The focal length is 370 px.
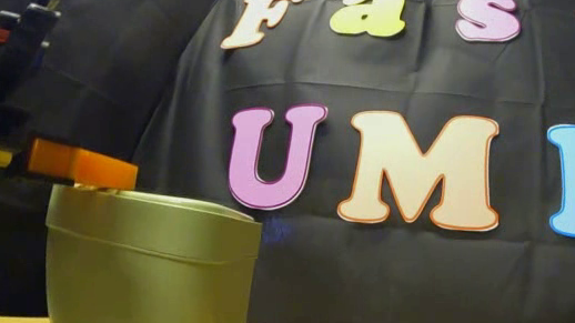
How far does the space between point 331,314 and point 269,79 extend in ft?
2.553

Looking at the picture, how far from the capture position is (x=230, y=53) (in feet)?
3.985

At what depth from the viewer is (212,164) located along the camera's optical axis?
1.033 metres

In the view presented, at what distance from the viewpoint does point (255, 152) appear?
979mm

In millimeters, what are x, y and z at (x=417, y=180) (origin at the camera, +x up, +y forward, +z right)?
(-45, 749, 291)

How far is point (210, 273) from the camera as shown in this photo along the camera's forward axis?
0.968ft

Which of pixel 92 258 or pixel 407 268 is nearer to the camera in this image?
pixel 92 258

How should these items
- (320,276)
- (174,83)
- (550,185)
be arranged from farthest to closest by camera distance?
(174,83) > (320,276) > (550,185)

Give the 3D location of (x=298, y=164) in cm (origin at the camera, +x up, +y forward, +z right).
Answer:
(-0.9, 90.3, 2.7)

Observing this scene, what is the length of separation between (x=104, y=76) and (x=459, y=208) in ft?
3.639

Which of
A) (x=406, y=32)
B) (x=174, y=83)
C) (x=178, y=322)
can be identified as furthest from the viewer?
(x=174, y=83)

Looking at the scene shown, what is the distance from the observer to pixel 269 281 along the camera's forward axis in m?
0.831

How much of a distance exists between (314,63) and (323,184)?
43.5 cm

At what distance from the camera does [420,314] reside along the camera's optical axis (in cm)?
63.9

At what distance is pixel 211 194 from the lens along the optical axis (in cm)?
100.2

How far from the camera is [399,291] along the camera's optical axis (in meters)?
0.679

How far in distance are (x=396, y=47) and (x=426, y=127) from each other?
0.328m

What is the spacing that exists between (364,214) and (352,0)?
848 mm

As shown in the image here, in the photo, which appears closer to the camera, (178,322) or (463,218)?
(178,322)

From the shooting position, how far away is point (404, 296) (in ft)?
2.194

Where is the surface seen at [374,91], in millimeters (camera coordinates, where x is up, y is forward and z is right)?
(215, 901, 222)

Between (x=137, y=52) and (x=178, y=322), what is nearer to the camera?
(x=178, y=322)

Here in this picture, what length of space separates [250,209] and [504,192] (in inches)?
24.79
